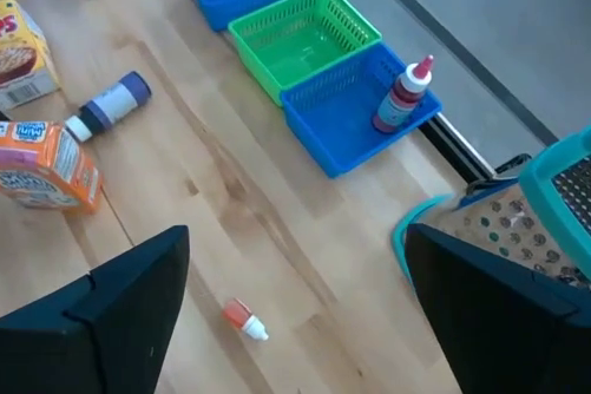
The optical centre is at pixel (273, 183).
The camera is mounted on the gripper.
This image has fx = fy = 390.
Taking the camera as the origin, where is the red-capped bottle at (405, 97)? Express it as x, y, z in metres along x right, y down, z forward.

(0.141, -0.088, 0.402)

